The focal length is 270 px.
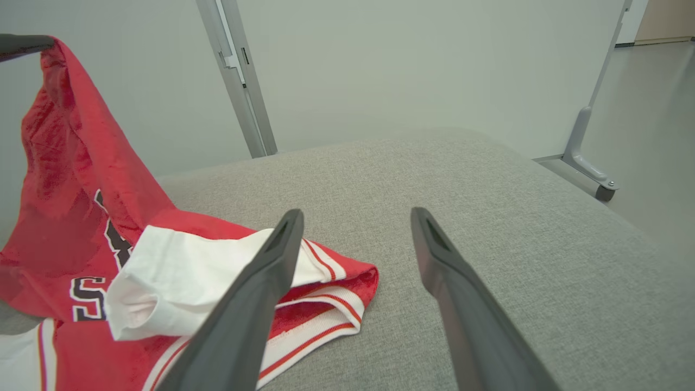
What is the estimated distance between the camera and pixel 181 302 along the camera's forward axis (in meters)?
0.162

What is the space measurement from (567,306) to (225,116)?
0.728m

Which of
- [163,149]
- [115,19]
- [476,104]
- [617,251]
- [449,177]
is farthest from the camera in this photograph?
[476,104]

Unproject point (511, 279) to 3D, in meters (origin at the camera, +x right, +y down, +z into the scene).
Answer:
(0.131, 0.068, 0.208)

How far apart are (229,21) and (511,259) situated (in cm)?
68.1

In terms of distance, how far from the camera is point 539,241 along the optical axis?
0.778 ft

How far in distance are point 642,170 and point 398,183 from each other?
3.982 feet

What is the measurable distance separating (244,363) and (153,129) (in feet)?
2.550

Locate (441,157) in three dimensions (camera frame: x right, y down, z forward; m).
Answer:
(0.136, -0.051, 0.378)

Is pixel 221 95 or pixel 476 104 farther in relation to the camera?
pixel 476 104

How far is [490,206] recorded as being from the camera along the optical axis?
0.281m

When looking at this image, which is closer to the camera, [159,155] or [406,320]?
[406,320]

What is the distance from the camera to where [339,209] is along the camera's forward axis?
0.959 feet

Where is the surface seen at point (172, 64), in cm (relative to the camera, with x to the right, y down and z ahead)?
(-39.1, -29.1, 58.9)

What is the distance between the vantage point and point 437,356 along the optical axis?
17.0cm

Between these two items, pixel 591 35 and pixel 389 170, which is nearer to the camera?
pixel 389 170

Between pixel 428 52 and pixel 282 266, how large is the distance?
0.738 m

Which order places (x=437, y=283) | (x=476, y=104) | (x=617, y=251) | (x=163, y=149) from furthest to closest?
(x=476, y=104) → (x=163, y=149) → (x=617, y=251) → (x=437, y=283)

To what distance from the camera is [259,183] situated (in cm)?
35.5

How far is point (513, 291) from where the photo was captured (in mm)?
200

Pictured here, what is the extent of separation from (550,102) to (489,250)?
832 mm

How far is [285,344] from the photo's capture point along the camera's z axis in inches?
7.04

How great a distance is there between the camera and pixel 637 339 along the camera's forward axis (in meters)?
0.166
